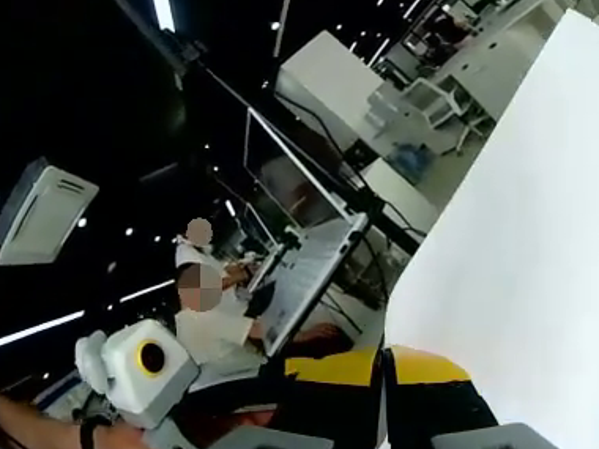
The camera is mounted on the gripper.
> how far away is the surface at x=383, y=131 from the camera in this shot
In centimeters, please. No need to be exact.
I'd estimate 409cm.
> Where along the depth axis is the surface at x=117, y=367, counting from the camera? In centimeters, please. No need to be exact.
Looks like 19cm.
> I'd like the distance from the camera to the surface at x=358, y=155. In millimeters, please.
4524mm or so.
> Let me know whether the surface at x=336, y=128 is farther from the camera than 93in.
yes
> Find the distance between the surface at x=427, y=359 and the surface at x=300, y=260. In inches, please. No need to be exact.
Roughly 24in in a straight line.
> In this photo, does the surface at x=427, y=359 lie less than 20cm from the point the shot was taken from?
yes
